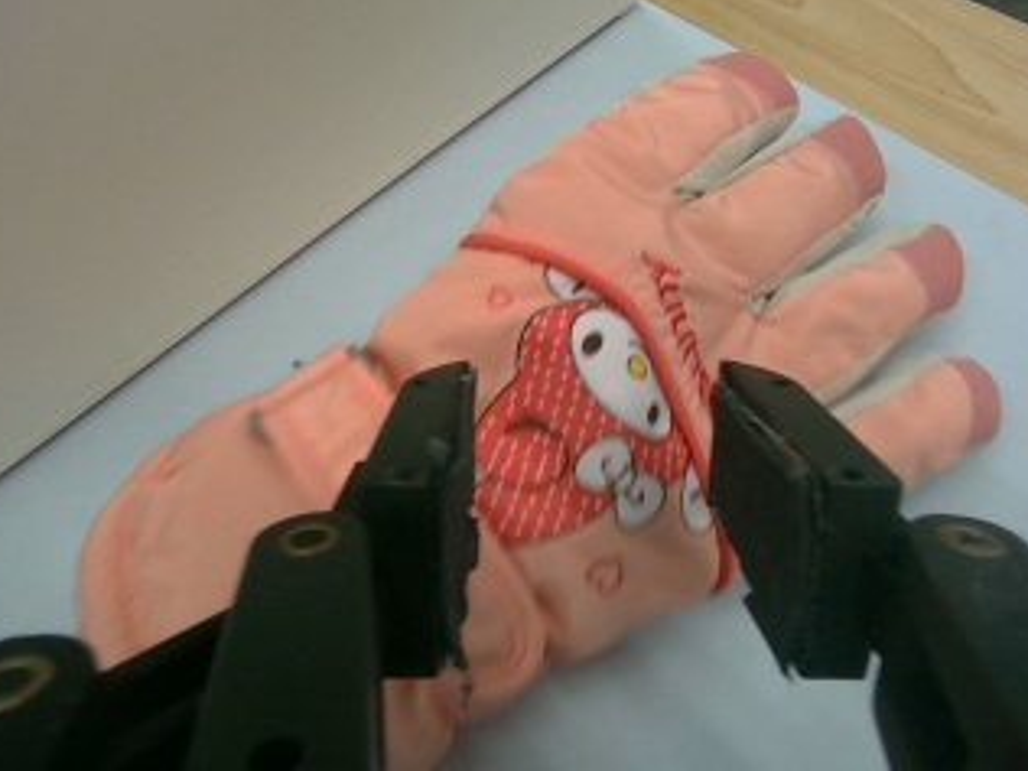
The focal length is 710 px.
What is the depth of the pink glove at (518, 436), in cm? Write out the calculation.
Actual span ≈ 8.2 cm
Edges: (429, 281), (627, 625)
Apparent span = √((627 - 429)² + (625 - 281)²) = 397 px
Depth = focal length × actual span / apparent span = 710 × 8.2 / 397 = 14.7 cm
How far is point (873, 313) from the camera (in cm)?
15.9
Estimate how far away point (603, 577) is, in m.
0.127
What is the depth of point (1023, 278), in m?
0.186
